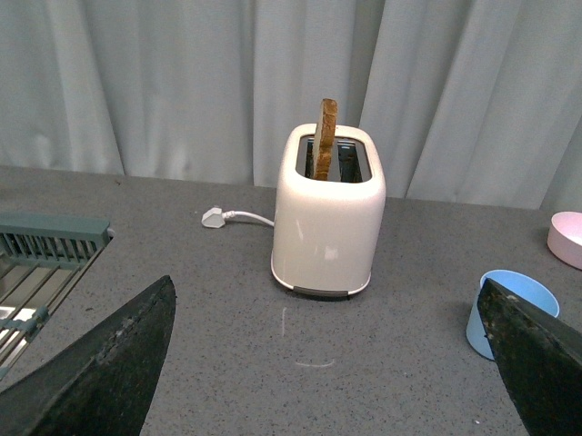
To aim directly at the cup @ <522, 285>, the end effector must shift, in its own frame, down.
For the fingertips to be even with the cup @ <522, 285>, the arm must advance 25 centimetres.
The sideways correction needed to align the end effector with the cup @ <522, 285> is 26 centimetres to the right.
